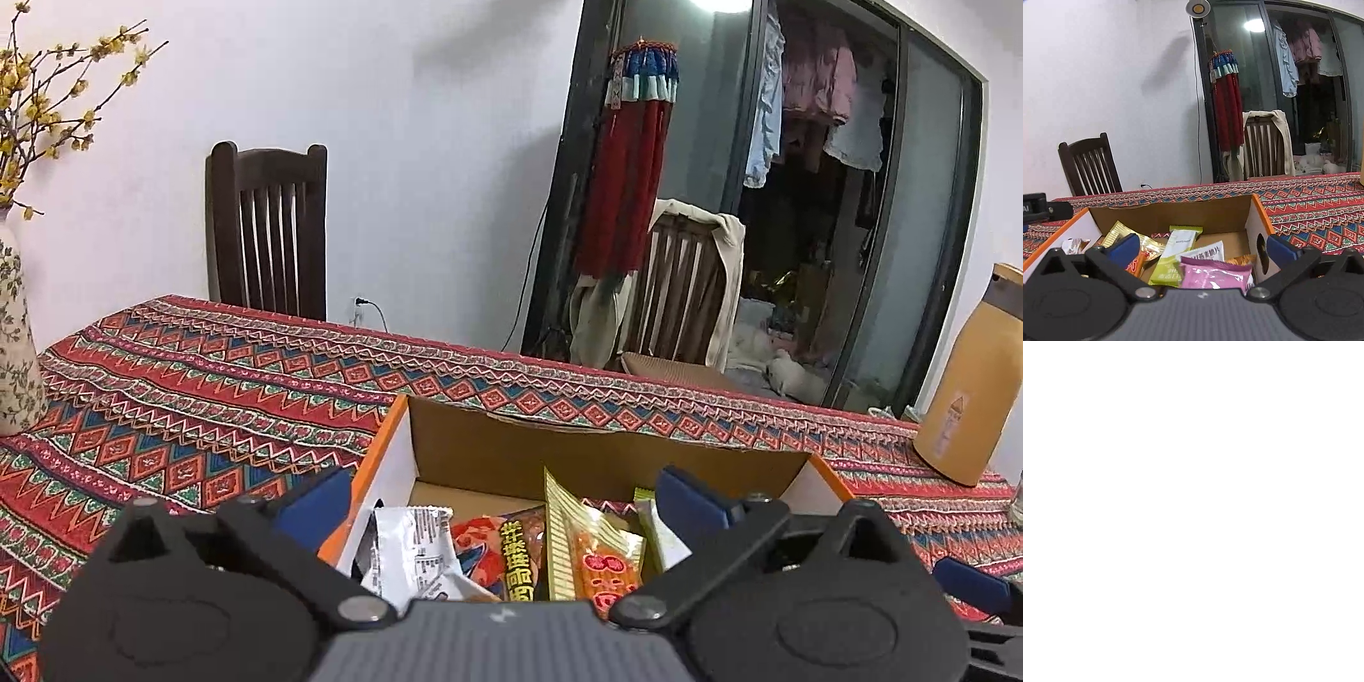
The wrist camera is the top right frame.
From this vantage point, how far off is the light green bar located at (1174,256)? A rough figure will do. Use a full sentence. The estimated depth of the light green bar located at (1174,256) from the camera is 10 in.
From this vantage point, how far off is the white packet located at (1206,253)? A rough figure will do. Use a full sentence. The estimated depth of the white packet located at (1206,253) from the camera is 9 in.
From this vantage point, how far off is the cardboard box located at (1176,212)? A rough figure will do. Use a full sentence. The estimated depth of the cardboard box located at (1176,212) from the camera is 13 in.
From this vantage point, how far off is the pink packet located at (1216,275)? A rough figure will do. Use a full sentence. The estimated depth of the pink packet located at (1216,275) from the camera is 7 in.
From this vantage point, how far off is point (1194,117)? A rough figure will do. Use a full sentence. The estimated depth of point (1194,117) from the camera is 72 in.
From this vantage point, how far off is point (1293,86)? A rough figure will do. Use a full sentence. The estimated depth of point (1293,86) from the camera is 82 in.
